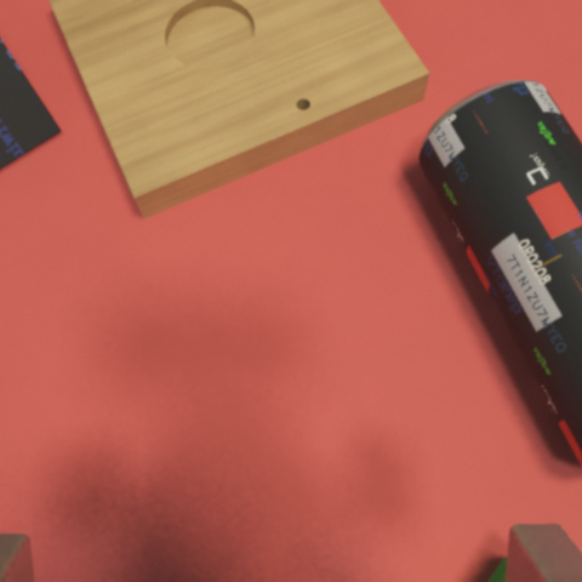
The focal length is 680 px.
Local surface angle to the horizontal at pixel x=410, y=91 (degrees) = 90
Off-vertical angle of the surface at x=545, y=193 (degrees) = 78
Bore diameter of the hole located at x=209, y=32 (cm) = 4
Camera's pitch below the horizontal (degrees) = 67
